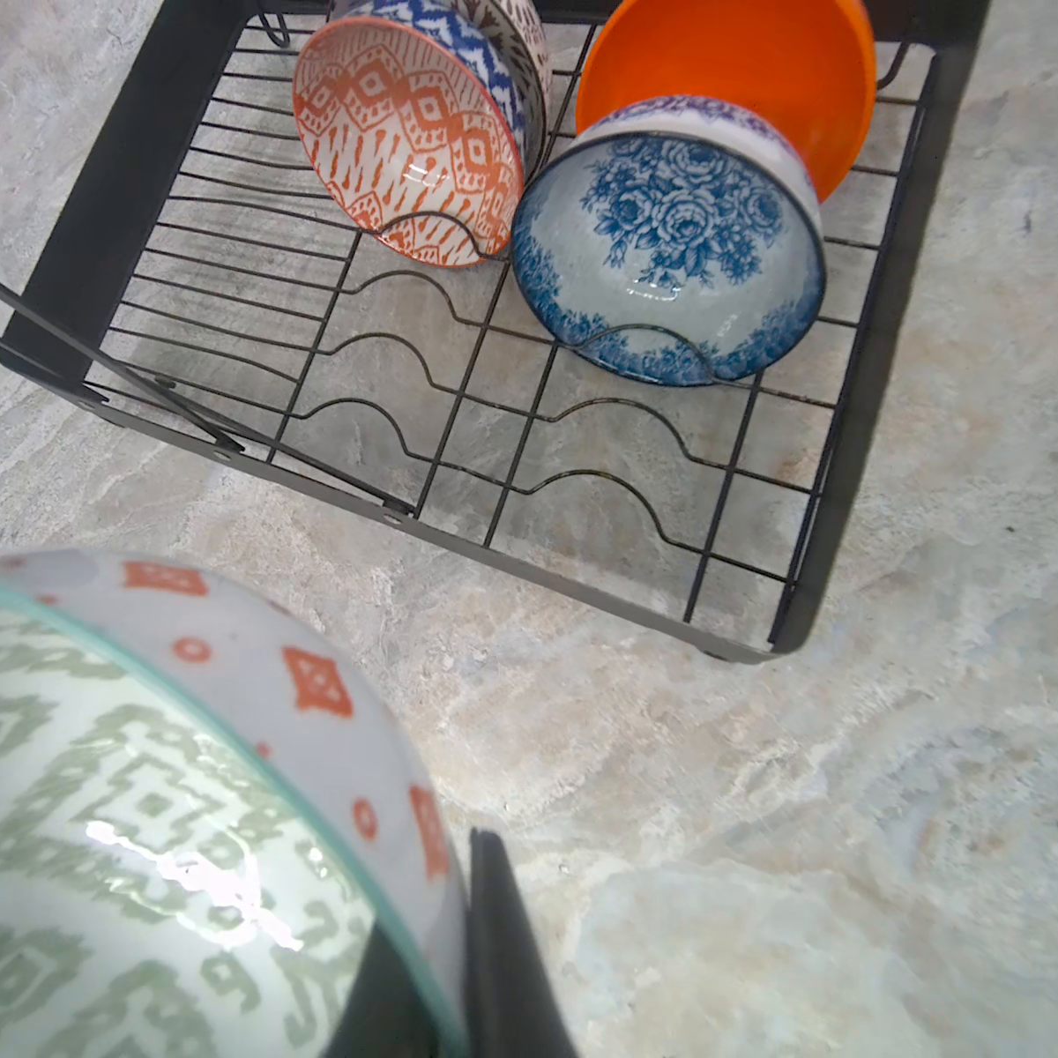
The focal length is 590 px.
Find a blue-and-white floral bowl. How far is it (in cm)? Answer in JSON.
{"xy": [666, 240], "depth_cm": 25.6}
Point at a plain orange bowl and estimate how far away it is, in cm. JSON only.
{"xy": [784, 56], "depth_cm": 22.6}
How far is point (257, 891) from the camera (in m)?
0.128
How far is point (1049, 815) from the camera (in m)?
0.221
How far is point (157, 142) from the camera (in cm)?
36.8
